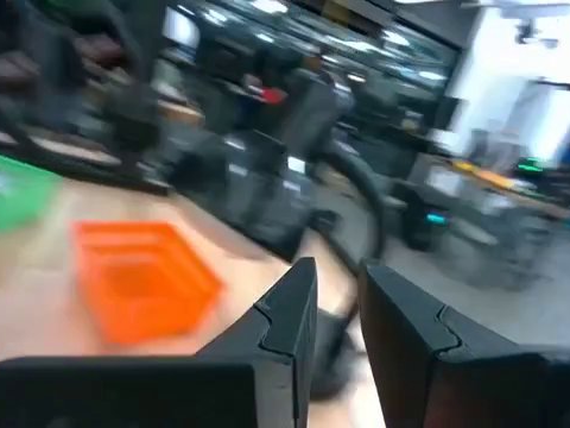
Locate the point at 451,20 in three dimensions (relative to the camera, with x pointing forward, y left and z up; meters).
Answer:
(3.793, -1.695, 1.958)

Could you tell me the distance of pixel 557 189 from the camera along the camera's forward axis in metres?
3.271

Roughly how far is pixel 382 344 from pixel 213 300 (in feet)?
1.079

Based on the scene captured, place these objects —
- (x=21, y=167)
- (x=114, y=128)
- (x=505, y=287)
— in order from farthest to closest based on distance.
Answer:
(x=505, y=287), (x=114, y=128), (x=21, y=167)

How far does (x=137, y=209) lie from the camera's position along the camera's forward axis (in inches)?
24.31

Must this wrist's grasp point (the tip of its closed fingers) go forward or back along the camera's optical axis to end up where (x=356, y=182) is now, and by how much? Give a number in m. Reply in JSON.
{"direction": "forward", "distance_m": 0.229}

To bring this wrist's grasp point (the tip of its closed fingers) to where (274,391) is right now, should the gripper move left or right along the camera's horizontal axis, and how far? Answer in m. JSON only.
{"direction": "left", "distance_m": 0.018}

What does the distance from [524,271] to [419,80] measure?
215.5 cm

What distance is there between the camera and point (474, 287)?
278.5cm

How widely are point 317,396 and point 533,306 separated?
301.0 centimetres

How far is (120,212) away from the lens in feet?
1.945

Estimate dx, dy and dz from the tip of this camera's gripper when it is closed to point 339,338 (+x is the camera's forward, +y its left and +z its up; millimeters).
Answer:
(297, -40, -113)

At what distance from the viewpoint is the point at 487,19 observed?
3770 mm

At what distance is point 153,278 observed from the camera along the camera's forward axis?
45.9 centimetres

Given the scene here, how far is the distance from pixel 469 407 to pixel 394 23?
4427 millimetres

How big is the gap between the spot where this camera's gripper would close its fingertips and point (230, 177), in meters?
0.188

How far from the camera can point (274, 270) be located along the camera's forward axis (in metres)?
0.574

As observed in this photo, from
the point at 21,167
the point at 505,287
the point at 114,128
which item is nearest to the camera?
the point at 21,167

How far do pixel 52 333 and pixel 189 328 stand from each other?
0.117 meters

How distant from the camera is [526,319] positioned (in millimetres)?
2515

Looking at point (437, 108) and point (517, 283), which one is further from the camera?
point (437, 108)

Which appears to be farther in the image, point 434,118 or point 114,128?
point 434,118

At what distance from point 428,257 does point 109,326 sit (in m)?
3.035

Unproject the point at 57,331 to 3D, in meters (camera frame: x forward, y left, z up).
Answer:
(0.350, 0.200, -0.103)

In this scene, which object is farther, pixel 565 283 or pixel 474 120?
pixel 474 120

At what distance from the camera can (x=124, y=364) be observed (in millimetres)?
36

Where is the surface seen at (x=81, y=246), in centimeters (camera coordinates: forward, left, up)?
(38.8, 19.8, -3.2)
